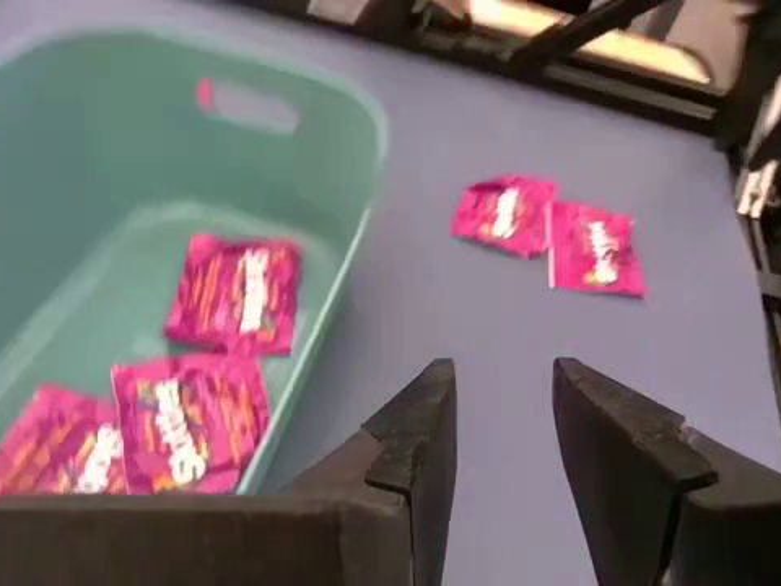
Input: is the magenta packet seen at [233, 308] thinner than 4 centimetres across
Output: No
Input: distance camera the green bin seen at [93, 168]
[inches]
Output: 12.4 inches
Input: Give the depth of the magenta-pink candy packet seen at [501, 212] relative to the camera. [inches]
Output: 16.5 inches
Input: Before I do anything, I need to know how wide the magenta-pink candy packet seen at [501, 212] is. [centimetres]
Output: 7.0 centimetres
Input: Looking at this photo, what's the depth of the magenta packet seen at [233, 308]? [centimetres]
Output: 32.1 centimetres
